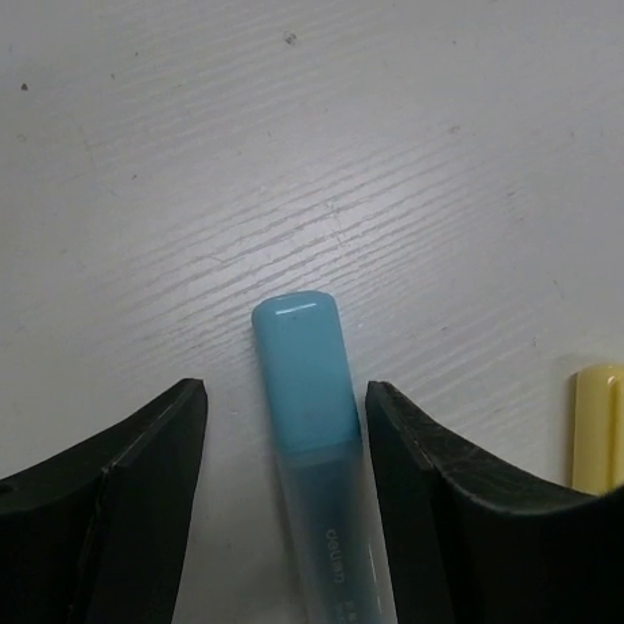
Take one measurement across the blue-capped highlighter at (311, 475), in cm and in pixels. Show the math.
Actual size ≈ 2.2 cm
Edge pixels: (281, 481), (362, 467)
Apparent size = sqrt((362 - 281)^2 + (481 - 467)^2) = 82 px
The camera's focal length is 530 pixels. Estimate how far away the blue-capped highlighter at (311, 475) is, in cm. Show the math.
Depth = focal length * actual size / apparent size = 530 * 2.2 / 82 = 14.2 cm
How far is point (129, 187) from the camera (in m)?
0.157
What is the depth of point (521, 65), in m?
0.172
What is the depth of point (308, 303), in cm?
14.2
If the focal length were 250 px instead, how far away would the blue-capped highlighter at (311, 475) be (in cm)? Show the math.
Depth = focal length * actual size / apparent size = 250 * 2.2 / 82 = 6.7 cm
